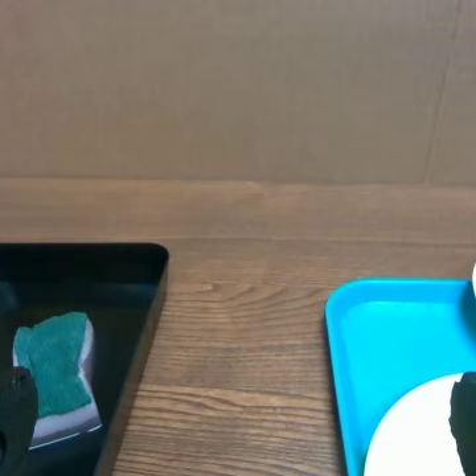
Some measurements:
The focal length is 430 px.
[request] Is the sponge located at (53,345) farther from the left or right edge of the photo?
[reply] Right
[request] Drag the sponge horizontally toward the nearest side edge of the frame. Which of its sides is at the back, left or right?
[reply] Right
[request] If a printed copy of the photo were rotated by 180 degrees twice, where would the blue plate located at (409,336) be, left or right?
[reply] Right
